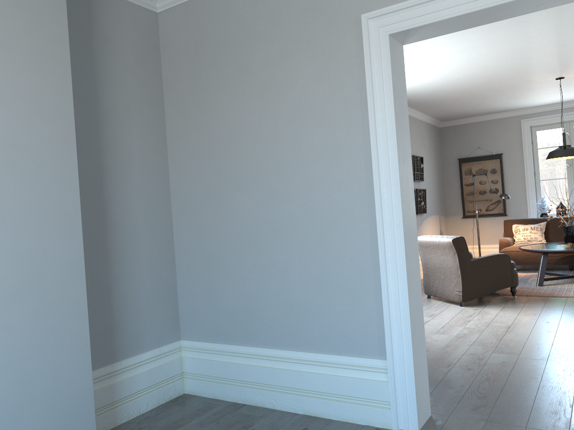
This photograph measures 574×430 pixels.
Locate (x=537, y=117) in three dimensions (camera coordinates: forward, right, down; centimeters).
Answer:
(865, 437, -164)

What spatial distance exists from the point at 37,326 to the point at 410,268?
185 centimetres

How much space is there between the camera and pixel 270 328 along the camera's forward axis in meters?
3.06

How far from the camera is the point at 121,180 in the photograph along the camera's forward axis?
313 cm

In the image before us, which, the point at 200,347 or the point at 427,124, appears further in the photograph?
the point at 427,124

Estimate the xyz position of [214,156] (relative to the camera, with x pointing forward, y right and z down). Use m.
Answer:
(3.26, -0.48, -0.36)

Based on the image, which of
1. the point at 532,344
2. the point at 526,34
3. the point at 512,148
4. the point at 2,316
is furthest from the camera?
the point at 512,148

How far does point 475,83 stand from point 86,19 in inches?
206

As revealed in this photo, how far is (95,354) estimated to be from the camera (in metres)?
2.89

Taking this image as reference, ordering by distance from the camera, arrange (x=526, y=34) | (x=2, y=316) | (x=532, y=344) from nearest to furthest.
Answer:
(x=2, y=316)
(x=532, y=344)
(x=526, y=34)

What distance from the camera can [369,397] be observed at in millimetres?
2678

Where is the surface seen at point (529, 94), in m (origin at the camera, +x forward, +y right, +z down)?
(7.55, 3.68, -1.79)

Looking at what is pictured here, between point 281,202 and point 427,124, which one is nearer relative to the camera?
point 281,202

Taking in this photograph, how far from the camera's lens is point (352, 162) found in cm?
273

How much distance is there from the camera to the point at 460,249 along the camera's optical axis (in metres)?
5.56

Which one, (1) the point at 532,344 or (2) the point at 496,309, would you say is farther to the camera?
(2) the point at 496,309

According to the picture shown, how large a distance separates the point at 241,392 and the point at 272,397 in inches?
9.3

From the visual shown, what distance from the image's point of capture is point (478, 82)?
6.57 meters

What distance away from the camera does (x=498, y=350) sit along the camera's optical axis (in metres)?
3.85

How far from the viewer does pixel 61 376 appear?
2406 millimetres

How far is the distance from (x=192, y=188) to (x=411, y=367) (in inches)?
70.5

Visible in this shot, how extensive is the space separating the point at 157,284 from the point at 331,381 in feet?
4.32

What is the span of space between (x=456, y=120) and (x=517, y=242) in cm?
261
